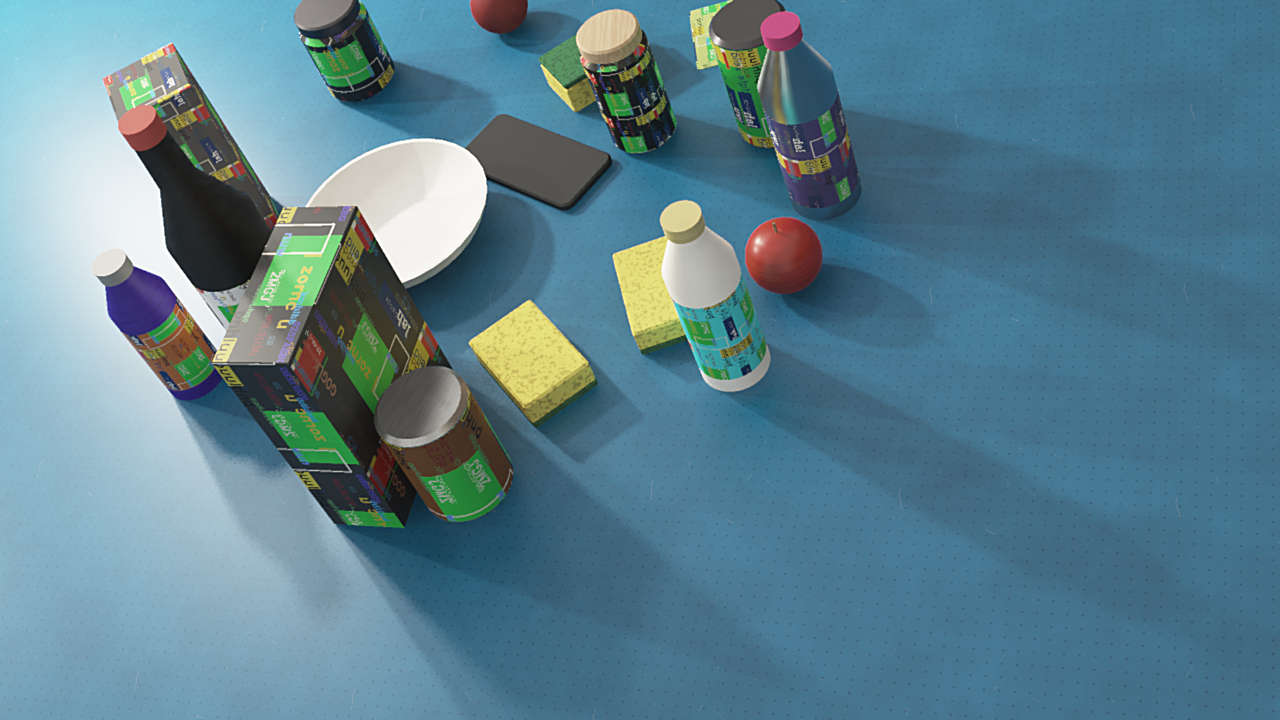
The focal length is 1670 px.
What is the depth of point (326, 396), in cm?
119.0
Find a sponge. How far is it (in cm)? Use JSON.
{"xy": [533, 363], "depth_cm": 133.2}
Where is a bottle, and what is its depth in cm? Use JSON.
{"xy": [712, 301], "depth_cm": 121.5}
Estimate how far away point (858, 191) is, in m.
1.381
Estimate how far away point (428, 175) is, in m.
1.530
